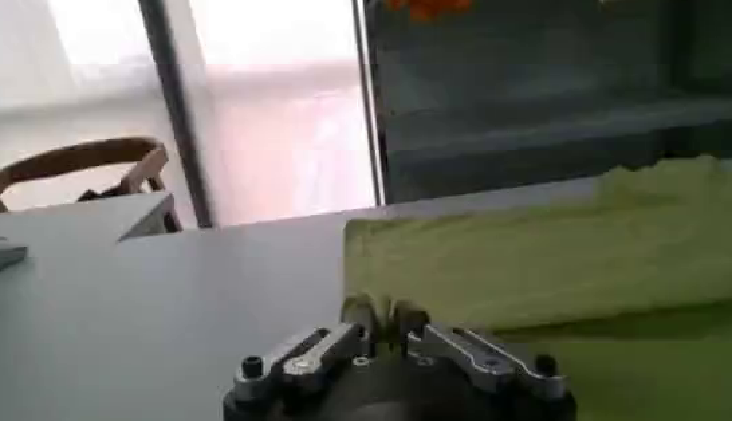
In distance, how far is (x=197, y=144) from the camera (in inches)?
64.89

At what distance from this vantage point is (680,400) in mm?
219

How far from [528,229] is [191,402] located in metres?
0.319

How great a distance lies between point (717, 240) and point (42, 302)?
59.4cm

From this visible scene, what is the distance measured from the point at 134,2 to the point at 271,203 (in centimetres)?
83.7

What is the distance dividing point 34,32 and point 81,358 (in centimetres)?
168.3

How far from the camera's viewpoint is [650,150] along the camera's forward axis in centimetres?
143.1

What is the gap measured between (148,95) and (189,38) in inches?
10.46

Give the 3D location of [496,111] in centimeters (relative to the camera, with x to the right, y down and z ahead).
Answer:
(37.2, -28.1, 126.7)

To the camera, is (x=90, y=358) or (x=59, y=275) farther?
(x=59, y=275)

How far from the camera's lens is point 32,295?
0.423 m

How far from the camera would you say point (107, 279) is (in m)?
0.437

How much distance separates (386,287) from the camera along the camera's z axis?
0.357 meters

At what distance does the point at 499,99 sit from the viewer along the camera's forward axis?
1388mm

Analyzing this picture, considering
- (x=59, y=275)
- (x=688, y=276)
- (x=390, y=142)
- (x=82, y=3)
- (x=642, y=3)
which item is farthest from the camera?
(x=82, y=3)

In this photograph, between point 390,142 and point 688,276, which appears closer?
point 688,276

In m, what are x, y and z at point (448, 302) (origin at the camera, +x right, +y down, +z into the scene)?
(0.060, 0.067, 0.326)

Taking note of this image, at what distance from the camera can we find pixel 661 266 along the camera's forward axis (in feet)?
1.088

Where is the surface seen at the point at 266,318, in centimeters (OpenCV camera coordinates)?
(-7.7, 8.3, 33.8)

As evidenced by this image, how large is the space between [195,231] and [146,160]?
0.935 metres

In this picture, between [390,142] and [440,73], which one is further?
[440,73]

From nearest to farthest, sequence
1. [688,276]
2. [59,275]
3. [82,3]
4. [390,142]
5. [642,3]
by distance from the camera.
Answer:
[688,276] → [59,275] → [390,142] → [642,3] → [82,3]

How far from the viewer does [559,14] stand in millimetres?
1306
